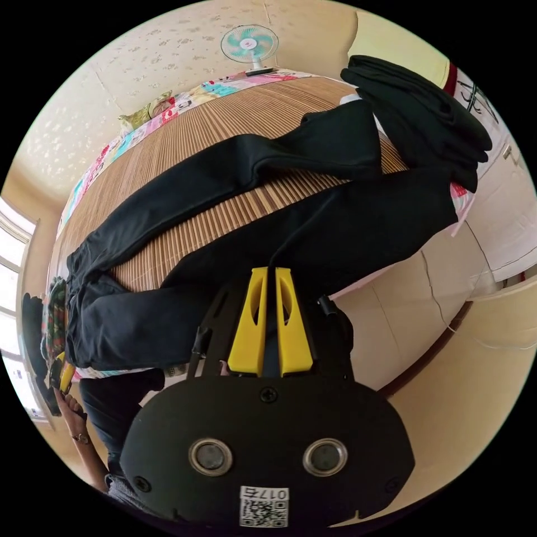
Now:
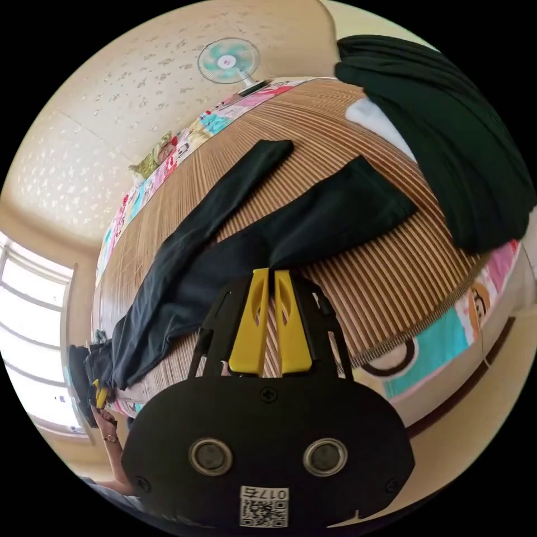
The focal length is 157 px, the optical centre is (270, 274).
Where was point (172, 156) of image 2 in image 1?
[170, 110]
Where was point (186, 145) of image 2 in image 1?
[188, 102]
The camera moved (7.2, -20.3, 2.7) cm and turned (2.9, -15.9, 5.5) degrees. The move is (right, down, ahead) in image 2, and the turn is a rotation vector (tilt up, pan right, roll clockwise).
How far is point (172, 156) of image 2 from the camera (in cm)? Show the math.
In image 1: (170, 110)
Lens distortion: too large to triangulate
Estimated depth ~ 71.5 cm
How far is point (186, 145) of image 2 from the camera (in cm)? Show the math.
In image 1: (188, 102)
Lens distortion: too large to triangulate
Estimated depth ~ 65.4 cm
